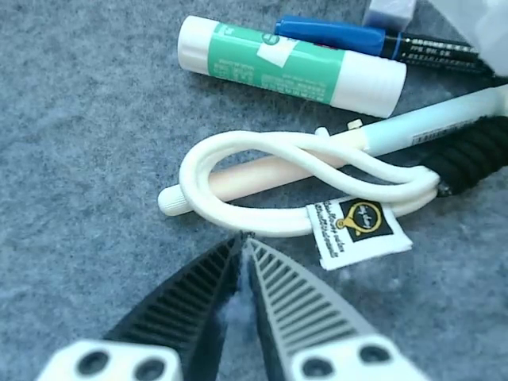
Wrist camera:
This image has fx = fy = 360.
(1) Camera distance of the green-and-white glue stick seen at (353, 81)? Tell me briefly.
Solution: Estimated at 125 mm.
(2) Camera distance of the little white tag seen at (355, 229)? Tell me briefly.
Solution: Estimated at 120 mm.
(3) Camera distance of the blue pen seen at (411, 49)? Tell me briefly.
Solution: Estimated at 133 mm.
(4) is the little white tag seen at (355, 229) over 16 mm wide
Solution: Yes
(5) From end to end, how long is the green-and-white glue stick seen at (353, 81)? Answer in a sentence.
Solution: It measures roughly 81 mm.
